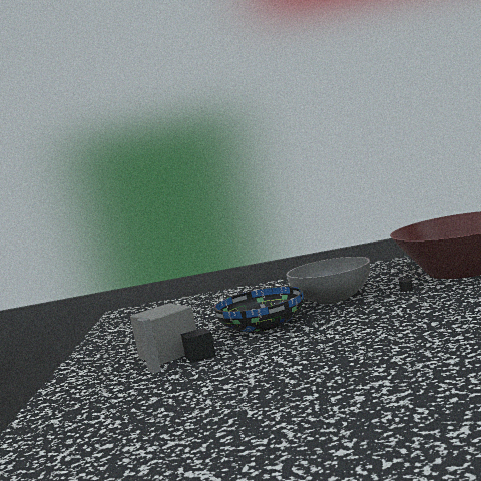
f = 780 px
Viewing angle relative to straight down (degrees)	82
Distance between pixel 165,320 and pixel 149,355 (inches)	2.1
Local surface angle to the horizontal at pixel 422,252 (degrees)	54
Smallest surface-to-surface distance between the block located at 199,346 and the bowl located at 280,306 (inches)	1.6
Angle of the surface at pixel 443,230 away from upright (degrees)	35
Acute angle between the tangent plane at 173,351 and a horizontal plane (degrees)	90
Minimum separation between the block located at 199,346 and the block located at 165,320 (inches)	0.2
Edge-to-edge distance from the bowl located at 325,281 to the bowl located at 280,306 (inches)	0.4
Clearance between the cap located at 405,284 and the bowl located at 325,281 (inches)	1.7
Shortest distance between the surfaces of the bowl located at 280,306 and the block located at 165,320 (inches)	1.7
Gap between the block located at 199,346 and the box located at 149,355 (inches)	1.5
